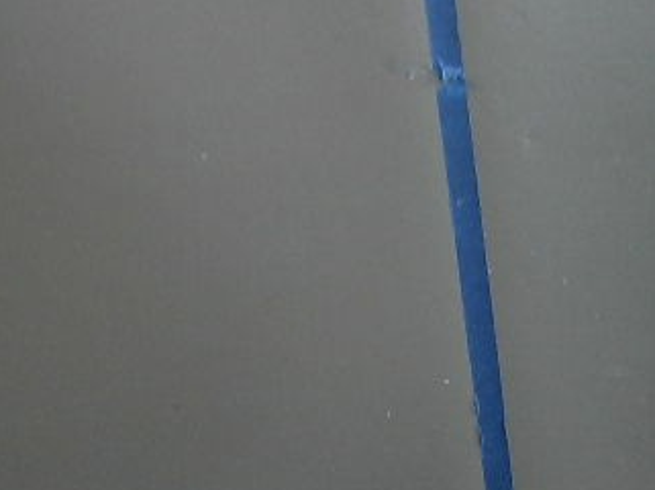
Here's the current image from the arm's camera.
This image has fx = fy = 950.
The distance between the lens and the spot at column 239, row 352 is 13.7 inches.
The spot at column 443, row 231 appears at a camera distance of 13.3 inches.
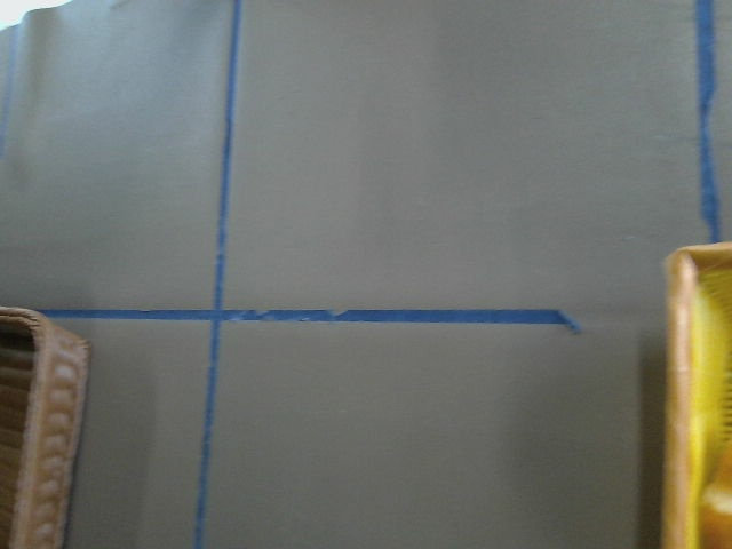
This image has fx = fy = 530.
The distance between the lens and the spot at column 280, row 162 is 19.3 inches.
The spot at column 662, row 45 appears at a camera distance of 14.0 inches.
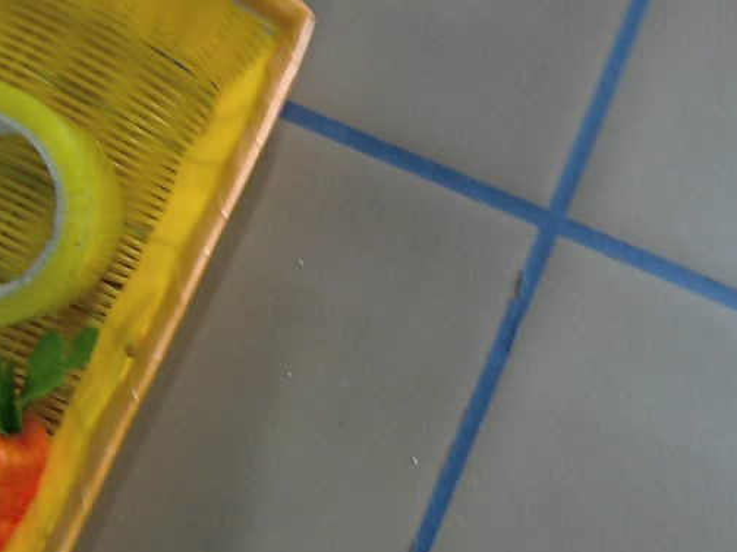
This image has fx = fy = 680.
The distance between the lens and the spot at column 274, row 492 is 13.5 inches.
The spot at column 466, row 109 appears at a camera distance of 13.9 inches.
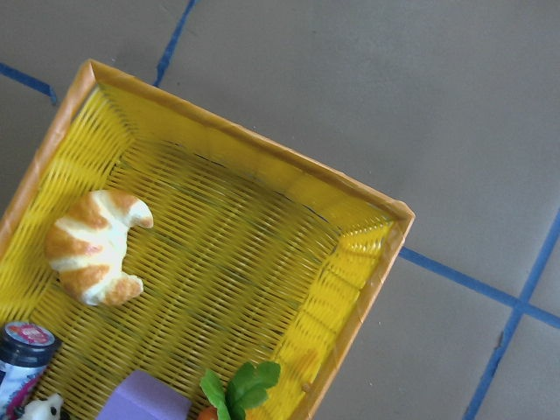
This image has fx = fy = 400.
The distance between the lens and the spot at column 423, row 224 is 14.8 inches.
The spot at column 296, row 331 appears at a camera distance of 14.1 inches.
